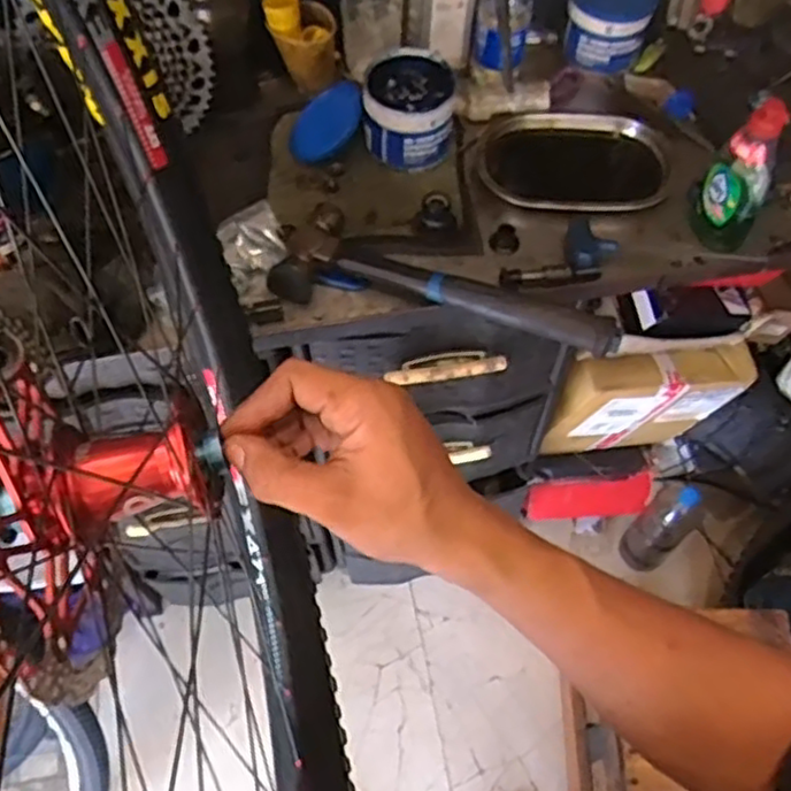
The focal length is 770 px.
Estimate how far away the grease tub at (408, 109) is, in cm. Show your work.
Edges: (408, 47), (408, 171)
True size ≈ 14.0 cm
Apparent size = 171 − 47 = 124 px
Distance = focal length × true size ÷ apparent size = 770 × 14.0 ÷ 124 = 86.9 cm
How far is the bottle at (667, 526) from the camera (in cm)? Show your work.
Edges: (698, 488), (625, 563)
True size ≈ 18.8 cm
Apparent size = √((698 − 625)² + (563 − 488)²) = 105 px
Distance = focal length × true size ÷ apparent size = 770 × 18.8 ÷ 105 = 137.9 cm
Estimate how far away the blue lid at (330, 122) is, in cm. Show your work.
Edges: (359, 87), (295, 158)
True size ≈ 10.9 cm
Apparent size = √((359 − 295)² + (158 − 87)²) = 96 px
Distance = focal length × true size ÷ apparent size = 770 × 10.9 ÷ 96 = 87.4 cm
